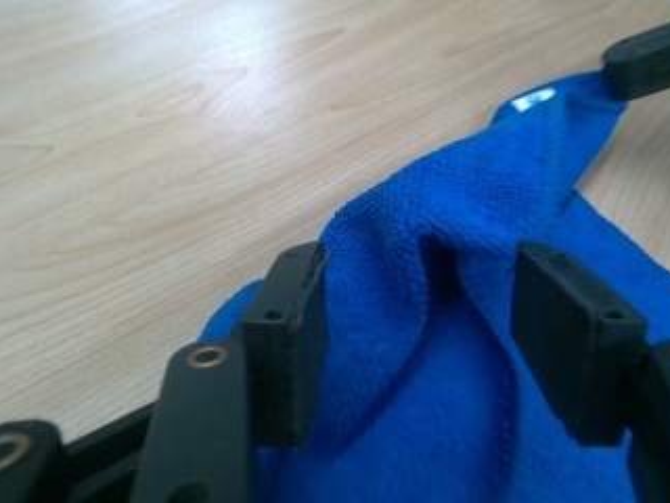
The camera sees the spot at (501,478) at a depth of 0.128 meters.
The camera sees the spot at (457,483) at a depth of 0.126 meters.
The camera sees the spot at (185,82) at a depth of 0.234 meters.
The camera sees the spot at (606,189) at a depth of 0.221 meters.
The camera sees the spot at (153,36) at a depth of 0.252 meters.
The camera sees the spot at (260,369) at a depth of 0.073 meters.
